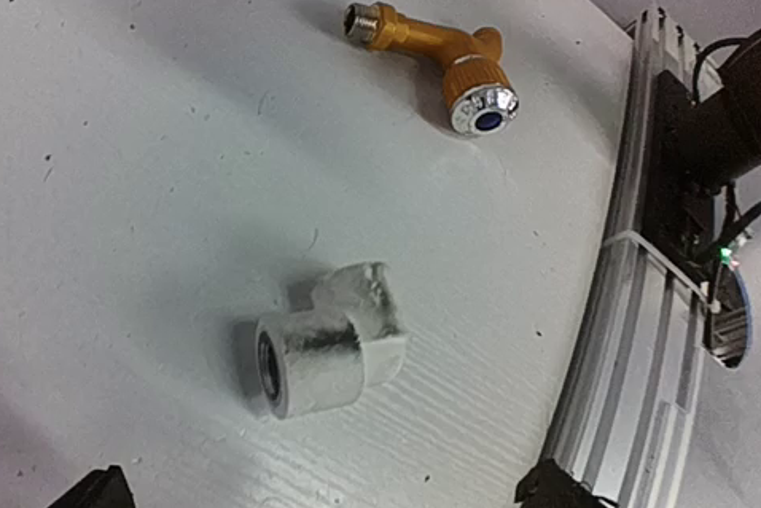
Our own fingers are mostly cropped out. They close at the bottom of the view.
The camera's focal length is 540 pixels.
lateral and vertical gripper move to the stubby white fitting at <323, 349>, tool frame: left by 0.2 inches; down by 1.1 inches
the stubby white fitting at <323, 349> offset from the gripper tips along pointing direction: 3.2 inches
